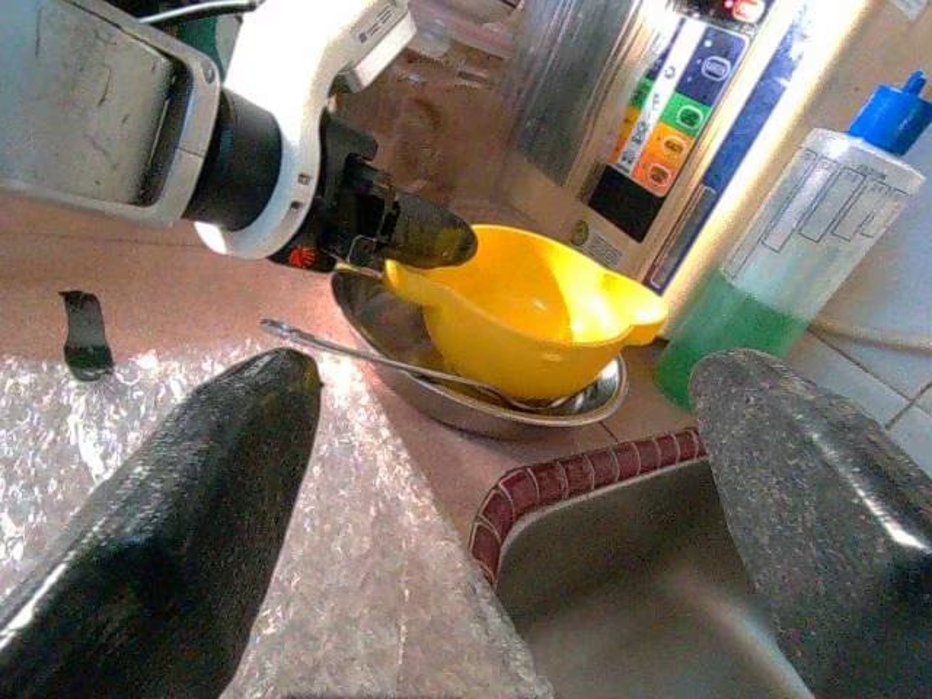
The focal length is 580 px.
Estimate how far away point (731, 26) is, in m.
0.337
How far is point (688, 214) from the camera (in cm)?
36.2
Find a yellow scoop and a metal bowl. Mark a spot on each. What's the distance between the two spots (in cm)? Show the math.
Yellow scoop: pixel (561, 313), depth: about 32.6 cm
Metal bowl: pixel (389, 328), depth: about 31.5 cm
Difference across the image: about 9.5 cm
Depth difference = 32.6 - 31.5 = 1.1 cm
Straight-line distance = sqrt(difference across the image^2 + depth difference^2) = sqrt(9.5^2 + 1.1^2) = 9.6 cm
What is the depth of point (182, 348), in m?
0.223
